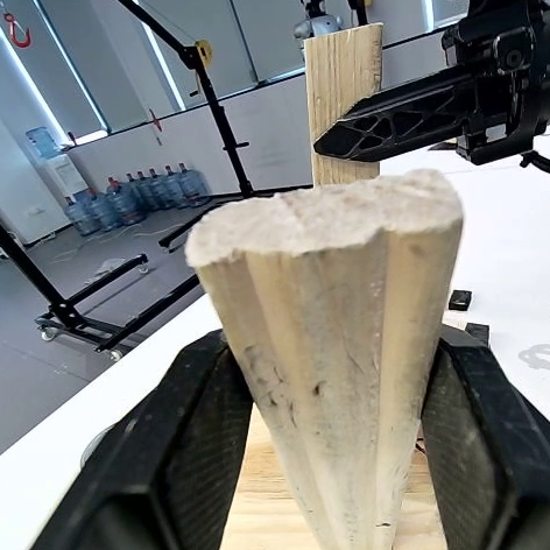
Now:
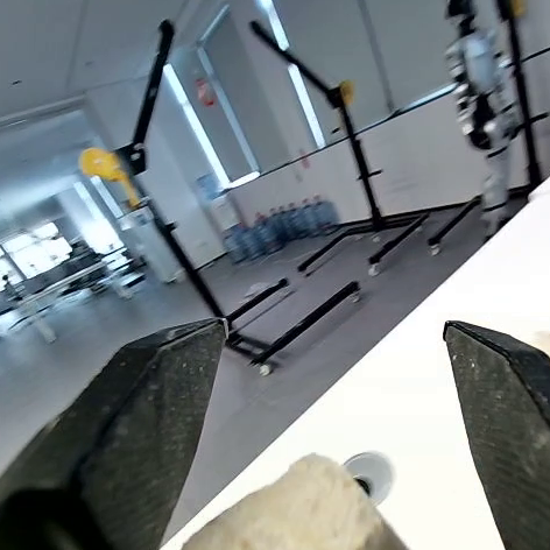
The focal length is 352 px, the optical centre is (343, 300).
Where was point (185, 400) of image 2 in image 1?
on the gripper
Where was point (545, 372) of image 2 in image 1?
on the gripper
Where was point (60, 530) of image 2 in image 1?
on the gripper
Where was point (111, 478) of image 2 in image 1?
on the gripper
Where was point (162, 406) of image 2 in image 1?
on the gripper
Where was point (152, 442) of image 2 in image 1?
on the gripper
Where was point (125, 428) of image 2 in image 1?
on the gripper
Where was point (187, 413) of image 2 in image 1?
on the gripper
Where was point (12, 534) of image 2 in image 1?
on the gripper
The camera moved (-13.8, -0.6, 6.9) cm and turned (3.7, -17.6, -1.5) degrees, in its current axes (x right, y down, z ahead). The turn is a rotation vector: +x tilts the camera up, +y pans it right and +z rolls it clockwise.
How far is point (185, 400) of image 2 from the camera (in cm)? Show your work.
Same point in image 1: it moves with the camera, so can't triangulate
Depth ≈ 7.7 cm
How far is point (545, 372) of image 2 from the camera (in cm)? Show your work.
Same point in image 1: it moves with the camera, so can't triangulate
Depth ≈ 6.5 cm
